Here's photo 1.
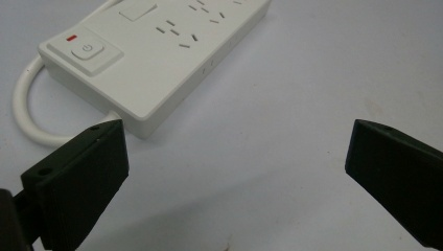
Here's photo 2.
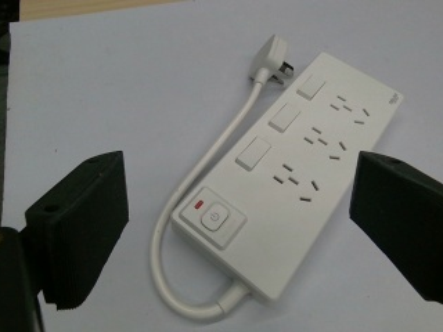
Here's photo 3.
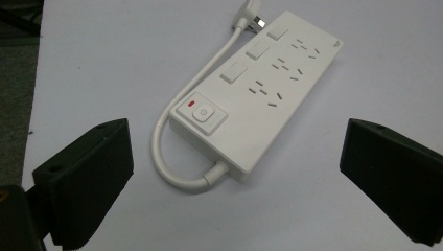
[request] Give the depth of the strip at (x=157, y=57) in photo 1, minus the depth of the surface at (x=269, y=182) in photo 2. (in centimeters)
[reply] -5.6 cm.
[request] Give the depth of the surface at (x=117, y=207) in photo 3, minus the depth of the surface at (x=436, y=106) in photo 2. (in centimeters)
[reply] -11.9 cm.
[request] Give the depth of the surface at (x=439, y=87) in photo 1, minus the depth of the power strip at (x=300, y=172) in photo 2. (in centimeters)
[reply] 6.4 cm.
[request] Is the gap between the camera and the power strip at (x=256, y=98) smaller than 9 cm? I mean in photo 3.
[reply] No.
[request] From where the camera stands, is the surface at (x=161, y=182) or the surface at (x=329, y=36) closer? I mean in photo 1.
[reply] The surface at (x=161, y=182).
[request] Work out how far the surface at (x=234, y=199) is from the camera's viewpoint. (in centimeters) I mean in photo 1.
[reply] 14.8 cm.
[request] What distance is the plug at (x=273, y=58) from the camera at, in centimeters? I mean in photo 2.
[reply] 26.4 cm.
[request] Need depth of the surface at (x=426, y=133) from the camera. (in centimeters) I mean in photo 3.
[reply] 24.7 cm.
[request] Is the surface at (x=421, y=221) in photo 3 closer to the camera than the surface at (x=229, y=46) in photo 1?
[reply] Yes.
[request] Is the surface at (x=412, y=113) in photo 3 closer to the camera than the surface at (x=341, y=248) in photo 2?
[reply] No.
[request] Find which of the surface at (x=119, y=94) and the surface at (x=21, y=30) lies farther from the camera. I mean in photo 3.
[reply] The surface at (x=21, y=30).
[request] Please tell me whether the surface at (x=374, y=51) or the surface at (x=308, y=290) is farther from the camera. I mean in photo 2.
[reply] The surface at (x=374, y=51).
